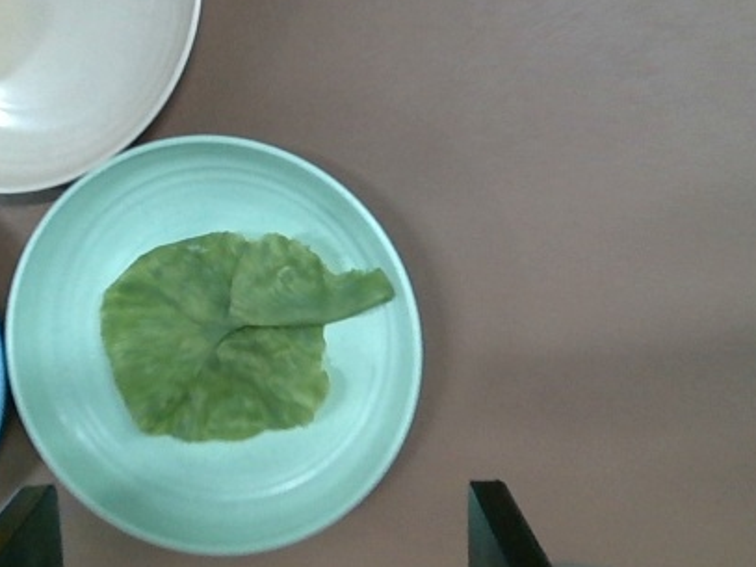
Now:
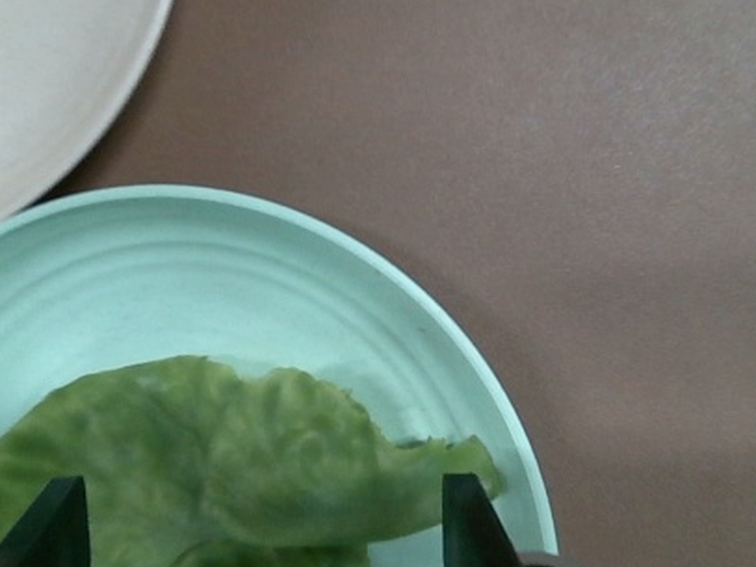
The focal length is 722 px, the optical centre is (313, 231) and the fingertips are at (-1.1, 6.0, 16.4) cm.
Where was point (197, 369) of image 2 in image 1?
[222, 238]
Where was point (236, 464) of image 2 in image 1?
[247, 286]
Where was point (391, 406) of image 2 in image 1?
[333, 254]
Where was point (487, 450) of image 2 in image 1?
[385, 275]
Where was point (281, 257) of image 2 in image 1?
[268, 173]
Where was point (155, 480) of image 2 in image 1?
[202, 301]
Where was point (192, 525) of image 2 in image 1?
[224, 322]
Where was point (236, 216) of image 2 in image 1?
[240, 151]
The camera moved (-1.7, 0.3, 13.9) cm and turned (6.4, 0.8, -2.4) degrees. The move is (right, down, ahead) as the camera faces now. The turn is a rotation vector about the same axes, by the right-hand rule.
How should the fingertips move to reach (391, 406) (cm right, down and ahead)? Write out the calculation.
Match in image 1: (333, 254)
Lens distortion: small
Without the rotation = (333, 254) rotated by (-6.4, -0.8, 2.4) degrees = (320, 336)
Parallax in x = 320 - 391 = -71 px
Pixels from centre = 320 - 313 = 7 px
Depth = (focal length * move right - pixels from centre * move ahead) / parallax = (722 * (-1.7) - 7 * 13.9) / (-71) = (-1227.4 - 97.3) / (-71) = -1324.7 / (-71) = 18.7 cm
Right of the camera = (x - centre x) * depth / focal length = (391 - 313) * 18.7 / 722 = 2.0 cm
Down from the camera = (y - centre y) * depth / focal length = (406 - 231) * 18.7 / 722 = 4.5 cm
From the fingertips = (right, down, depth) - fingertips = (2.0, 4.5, 18.7) - (-1.1, 6.0, 16.4) = (3.1, -1.5, 2.3) cm
Would closing now pinch that exact spot? no
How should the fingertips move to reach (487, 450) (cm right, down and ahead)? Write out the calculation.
Match in image 1: (385, 275)
Lens distortion: small
Without the rotation = (385, 275) rotated by (-6.4, -0.8, 2.4) degrees = (372, 360)
Parallax in x = 372 - 487 = -115 px
Pixels from centre = 372 - 313 = 59 px
Depth = (focal length * move right - pixels from centre * move ahead) / parallax = (722 * (-1.7) - 59 * 13.9) / (-115) = (-1227.4 - 820.1) / (-115) = -2047.5 / (-115) = 17.8 cm
Right of the camera = (x - centre x) * depth / focal length = (487 - 313) * 17.8 / 722 = 4.3 cm
Down from the camera = (y - centre y) * depth / focal length = (450 - 231) * 17.8 / 722 = 5.4 cm
From the fingertips = (right, down, depth) - fingertips = (4.3, 5.4, 17.8) - (-1.1, 6.0, 16.4) = (5.4, -0.6, 1.4) cm
Would closing now pinch that exact spot? no
